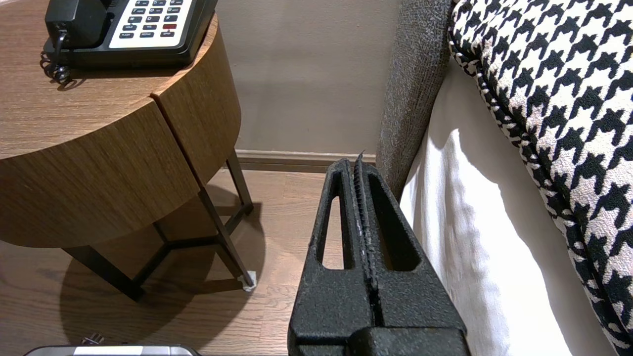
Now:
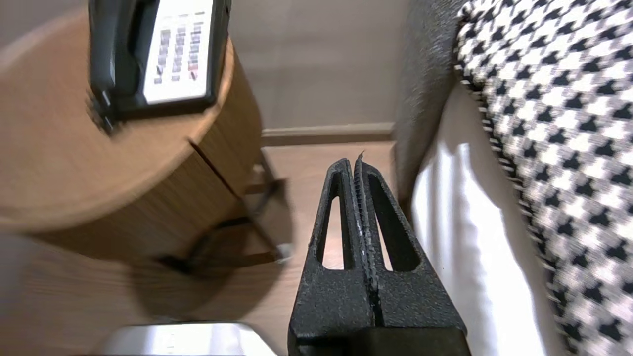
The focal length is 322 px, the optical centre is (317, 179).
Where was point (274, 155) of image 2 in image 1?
[250, 179]
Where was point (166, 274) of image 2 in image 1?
[111, 297]
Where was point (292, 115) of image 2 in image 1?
[273, 137]
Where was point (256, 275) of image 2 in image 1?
[217, 304]
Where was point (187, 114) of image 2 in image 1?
[156, 76]
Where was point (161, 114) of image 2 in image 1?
[127, 73]
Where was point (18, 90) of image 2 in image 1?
out of view
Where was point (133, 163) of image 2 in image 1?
[83, 115]
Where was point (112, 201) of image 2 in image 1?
[45, 149]
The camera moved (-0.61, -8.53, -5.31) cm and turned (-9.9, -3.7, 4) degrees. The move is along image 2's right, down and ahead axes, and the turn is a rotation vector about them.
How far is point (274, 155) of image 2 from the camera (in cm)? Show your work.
Match in image 1: (250, 179)
Lens distortion: small
With the camera's turn undone = (250, 179) rotated by (9.9, 3.7, -4) degrees = (269, 127)
Parallax in y = 127 - 155 = -28 px
Pixels from centre = 127 - 179 = -52 px
Depth = (focal length * move down - pixels from centre * move ahead) / parallax = (322 * (-8.53) - (-52) * (-5.31)) / (-28) = (-2746.66 - 276.12) / (-28) = -3022.78 / (-28) = 108.0 cm
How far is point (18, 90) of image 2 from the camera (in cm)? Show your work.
Match in image 1: out of view, so can't triangulate
Estimated depth ~ 46.3 cm
